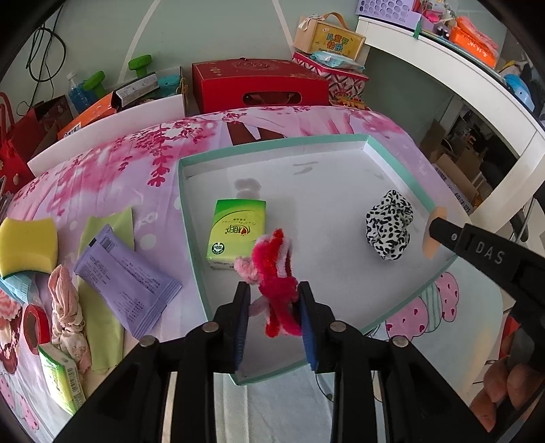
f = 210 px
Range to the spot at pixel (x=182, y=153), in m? Roughly 0.260 m.
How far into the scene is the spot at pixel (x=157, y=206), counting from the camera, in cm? Roughly 20.9 cm.
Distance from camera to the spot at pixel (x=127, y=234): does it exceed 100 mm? Yep.
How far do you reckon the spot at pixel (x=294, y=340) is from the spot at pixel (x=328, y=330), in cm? Roughly 9.4 cm.
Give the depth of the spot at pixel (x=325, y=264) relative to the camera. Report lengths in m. Roughly 0.194 m.
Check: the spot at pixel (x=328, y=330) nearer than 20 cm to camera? Yep.
